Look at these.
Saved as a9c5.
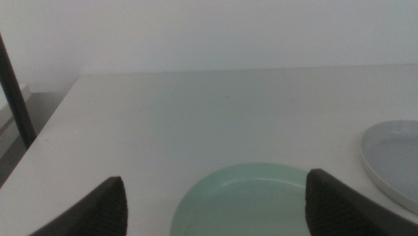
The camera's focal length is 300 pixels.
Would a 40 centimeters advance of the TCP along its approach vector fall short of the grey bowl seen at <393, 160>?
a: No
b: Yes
a
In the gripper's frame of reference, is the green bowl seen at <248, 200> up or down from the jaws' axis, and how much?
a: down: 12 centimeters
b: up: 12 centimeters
a
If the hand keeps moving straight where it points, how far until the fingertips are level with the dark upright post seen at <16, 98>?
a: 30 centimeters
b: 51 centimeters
a
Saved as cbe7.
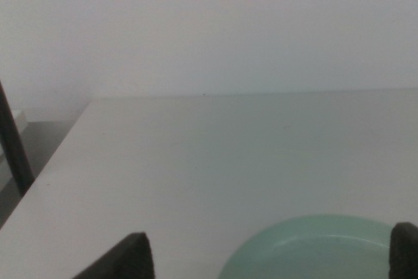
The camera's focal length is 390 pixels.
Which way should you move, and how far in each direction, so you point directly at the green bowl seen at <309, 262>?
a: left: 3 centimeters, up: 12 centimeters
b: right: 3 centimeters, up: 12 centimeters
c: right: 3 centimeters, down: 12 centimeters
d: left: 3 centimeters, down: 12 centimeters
c
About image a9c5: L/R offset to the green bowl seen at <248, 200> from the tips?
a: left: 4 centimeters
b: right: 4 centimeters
b
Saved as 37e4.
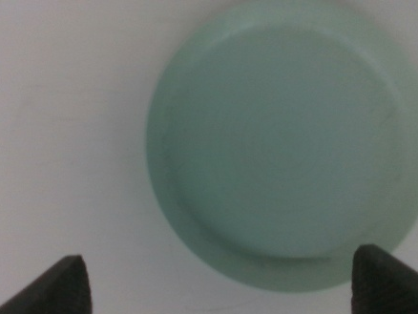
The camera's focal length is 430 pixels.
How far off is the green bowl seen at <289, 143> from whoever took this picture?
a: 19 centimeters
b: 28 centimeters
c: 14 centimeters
b
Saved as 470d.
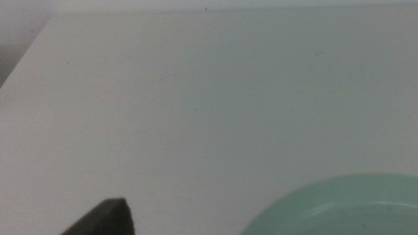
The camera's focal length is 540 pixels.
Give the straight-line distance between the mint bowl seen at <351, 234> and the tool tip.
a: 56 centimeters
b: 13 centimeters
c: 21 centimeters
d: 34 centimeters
c
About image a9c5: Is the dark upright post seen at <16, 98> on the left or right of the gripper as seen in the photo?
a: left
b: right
a
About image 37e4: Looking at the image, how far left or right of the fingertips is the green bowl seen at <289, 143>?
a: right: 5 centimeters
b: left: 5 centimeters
a
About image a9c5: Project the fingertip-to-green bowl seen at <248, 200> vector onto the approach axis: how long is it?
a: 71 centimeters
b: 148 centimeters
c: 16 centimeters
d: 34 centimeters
c
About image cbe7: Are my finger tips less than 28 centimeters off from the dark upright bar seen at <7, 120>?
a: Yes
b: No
b
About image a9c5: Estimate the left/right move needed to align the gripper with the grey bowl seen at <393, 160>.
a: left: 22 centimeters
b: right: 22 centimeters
b
